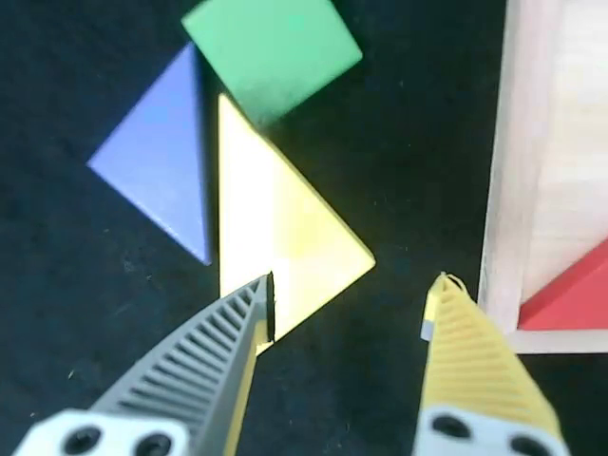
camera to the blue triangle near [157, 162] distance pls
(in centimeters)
12.7 cm or so.

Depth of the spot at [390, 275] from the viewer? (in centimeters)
Maybe 14.4 cm.

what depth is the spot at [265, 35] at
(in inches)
That's 4.5 in.

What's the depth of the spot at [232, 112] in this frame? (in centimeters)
Approximately 12.5 cm.

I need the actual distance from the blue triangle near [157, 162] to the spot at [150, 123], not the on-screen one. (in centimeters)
My estimate is 1.1 cm.

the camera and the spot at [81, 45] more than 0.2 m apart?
No

